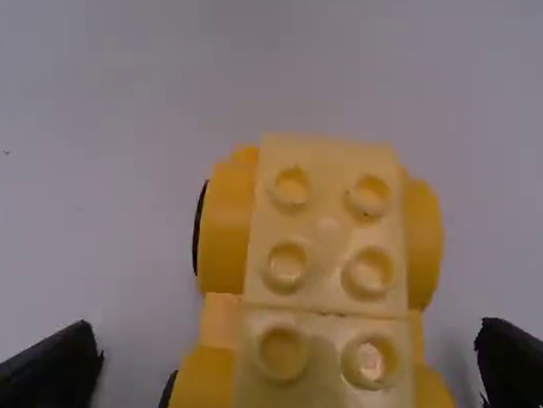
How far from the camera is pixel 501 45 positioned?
16.7cm

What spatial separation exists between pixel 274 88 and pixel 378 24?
6.0 cm

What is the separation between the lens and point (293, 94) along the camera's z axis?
0.149 meters

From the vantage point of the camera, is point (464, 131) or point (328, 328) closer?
point (328, 328)

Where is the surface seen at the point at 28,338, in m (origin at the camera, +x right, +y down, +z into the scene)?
(-0.065, 0.036, 0.108)

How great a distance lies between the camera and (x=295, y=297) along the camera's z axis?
0.235 feet

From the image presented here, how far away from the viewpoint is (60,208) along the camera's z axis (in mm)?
125

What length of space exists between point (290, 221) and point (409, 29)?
0.441 feet

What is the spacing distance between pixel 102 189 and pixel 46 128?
1.29 inches

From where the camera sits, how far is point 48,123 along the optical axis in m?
0.138

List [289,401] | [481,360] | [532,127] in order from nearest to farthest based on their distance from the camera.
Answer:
[289,401] < [481,360] < [532,127]

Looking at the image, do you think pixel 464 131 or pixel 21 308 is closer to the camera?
pixel 21 308

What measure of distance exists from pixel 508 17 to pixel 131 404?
0.701 feet

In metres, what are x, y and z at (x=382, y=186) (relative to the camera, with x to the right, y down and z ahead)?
(0.023, -0.004, 0.080)

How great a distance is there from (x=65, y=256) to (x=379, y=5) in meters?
0.162

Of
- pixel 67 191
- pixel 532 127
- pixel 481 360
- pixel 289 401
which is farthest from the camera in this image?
pixel 532 127

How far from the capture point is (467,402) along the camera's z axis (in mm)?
105

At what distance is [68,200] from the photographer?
12.6 centimetres

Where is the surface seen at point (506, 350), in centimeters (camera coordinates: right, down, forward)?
(5.0, 3.1, 8.1)

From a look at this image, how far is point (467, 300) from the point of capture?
117mm

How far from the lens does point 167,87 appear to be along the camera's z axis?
0.484ft

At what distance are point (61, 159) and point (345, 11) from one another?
0.130 m

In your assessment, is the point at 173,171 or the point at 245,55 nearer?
the point at 173,171
